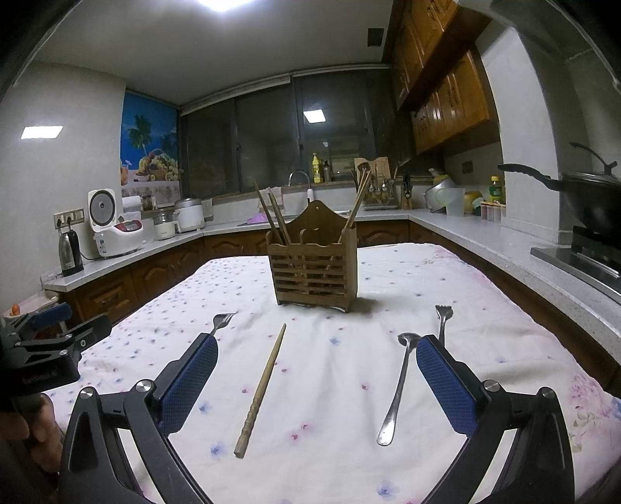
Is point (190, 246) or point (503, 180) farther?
point (190, 246)

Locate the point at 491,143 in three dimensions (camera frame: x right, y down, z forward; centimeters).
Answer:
(105.9, -74.2, 100.2)

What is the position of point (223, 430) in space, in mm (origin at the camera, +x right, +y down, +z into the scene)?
(-85, 153, 172)

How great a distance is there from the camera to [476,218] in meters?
1.021

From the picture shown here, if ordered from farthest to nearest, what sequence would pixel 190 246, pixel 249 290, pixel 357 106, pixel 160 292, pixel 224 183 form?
pixel 224 183 > pixel 357 106 > pixel 190 246 > pixel 160 292 > pixel 249 290

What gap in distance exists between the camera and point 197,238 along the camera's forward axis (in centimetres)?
155.5

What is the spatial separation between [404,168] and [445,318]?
6.307 feet

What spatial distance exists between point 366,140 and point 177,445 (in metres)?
2.258

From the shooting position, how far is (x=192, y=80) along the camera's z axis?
151.4cm

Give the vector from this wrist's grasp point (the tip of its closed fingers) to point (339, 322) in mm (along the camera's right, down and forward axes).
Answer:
(36, 49, 229)

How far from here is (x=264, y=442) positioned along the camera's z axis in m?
0.163

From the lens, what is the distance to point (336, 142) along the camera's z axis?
1952mm

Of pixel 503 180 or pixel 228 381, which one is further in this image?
pixel 503 180

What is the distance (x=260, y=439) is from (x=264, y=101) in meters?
2.567

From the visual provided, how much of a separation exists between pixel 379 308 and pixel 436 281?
0.559 feet

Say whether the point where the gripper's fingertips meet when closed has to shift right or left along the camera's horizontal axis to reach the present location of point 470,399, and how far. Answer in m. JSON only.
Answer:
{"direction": "right", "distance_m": 0.049}

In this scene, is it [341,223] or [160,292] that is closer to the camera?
[341,223]

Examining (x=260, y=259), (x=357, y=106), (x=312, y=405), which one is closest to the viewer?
(x=312, y=405)

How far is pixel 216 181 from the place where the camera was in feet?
7.233

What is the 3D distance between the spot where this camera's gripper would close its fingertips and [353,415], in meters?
0.121

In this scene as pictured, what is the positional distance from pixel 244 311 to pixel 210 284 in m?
0.230

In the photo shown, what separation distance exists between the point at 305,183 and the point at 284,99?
36.97 inches

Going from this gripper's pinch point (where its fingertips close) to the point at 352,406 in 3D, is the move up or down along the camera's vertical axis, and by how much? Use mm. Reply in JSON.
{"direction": "down", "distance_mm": 97}

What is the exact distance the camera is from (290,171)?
2.077 m

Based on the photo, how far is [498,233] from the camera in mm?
636

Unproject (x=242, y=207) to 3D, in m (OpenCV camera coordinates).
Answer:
(-0.662, -0.540, 2.082)

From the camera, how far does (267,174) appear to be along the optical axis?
6.956 ft
